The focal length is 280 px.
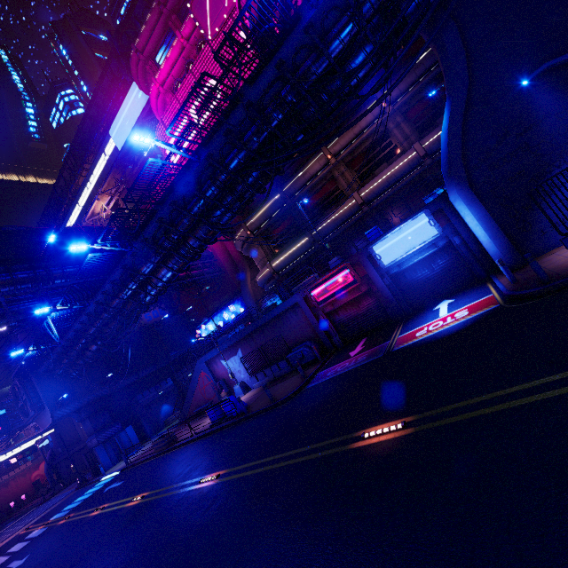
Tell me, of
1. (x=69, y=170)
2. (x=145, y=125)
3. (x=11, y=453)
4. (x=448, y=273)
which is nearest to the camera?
(x=448, y=273)

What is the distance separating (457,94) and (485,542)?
15.3m

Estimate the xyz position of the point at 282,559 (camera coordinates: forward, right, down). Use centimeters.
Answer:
(502, -2, 487)

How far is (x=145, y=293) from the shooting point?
21172 mm

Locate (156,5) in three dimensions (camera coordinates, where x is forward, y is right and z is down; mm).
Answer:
(28016, -12563, -27447)

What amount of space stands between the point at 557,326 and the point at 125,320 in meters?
25.7

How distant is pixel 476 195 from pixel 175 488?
18.3 m

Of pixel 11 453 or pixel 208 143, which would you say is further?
pixel 11 453

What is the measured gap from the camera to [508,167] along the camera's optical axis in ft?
40.0

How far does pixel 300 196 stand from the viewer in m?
25.1

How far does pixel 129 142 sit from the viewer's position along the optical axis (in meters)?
43.8

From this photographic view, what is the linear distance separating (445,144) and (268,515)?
15.4 m

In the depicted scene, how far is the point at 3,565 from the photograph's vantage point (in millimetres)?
17250

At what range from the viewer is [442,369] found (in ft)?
26.8

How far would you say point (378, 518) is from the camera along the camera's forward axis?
465cm

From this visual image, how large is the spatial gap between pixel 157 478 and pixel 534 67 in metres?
25.8

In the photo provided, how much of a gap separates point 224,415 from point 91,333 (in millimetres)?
14518

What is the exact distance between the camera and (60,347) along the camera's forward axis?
25.6 metres

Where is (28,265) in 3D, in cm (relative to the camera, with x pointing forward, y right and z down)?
(2358, -2118, -151)

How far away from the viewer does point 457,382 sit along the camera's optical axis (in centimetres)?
707

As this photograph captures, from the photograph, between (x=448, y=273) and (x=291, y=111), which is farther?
(x=448, y=273)

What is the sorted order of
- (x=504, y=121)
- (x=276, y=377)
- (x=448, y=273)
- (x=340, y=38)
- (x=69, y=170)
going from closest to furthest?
(x=340, y=38), (x=504, y=121), (x=448, y=273), (x=276, y=377), (x=69, y=170)
